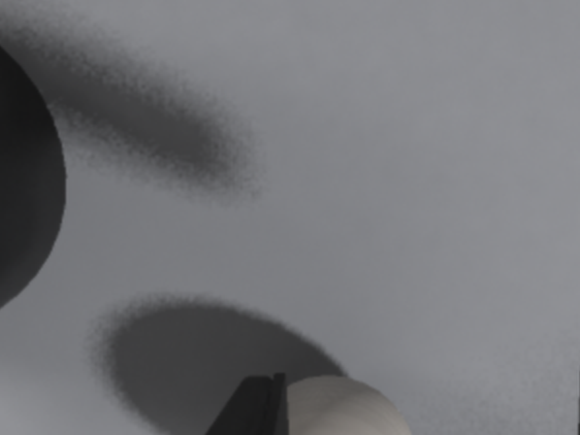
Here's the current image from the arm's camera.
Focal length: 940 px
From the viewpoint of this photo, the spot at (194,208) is 24 cm away.
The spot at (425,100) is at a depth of 22 cm.
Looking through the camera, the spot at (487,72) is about 22 cm away.
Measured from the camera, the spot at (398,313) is 24 cm away.
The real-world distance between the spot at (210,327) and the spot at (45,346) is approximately 4 cm.
